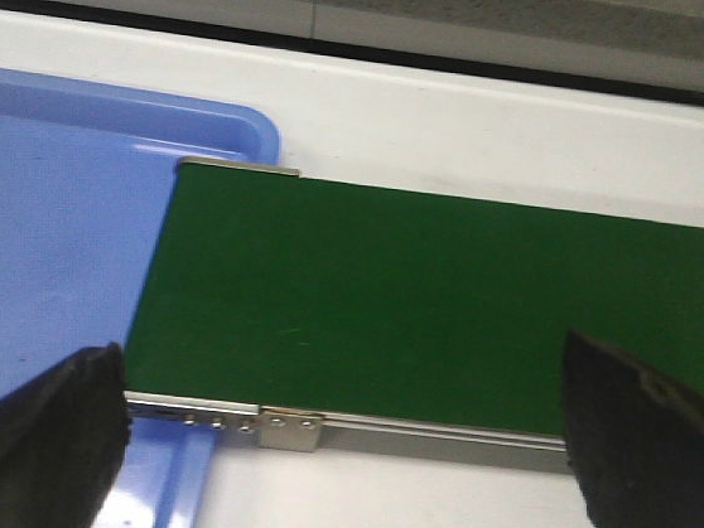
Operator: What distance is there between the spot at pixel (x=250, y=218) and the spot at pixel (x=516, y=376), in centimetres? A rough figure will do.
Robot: About 18 centimetres, straight-line.
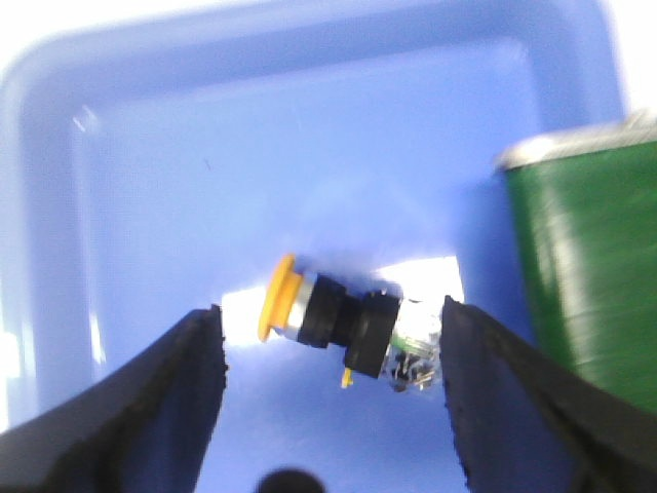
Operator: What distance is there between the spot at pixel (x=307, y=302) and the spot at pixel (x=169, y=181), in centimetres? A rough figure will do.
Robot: About 10 centimetres, straight-line.
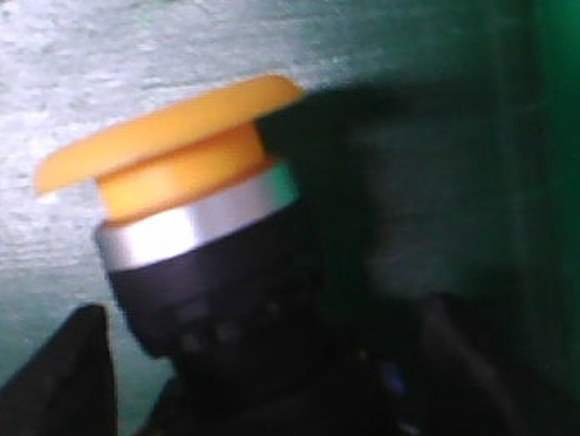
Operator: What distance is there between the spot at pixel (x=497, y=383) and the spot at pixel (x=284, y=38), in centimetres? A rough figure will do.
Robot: About 8 centimetres, straight-line.
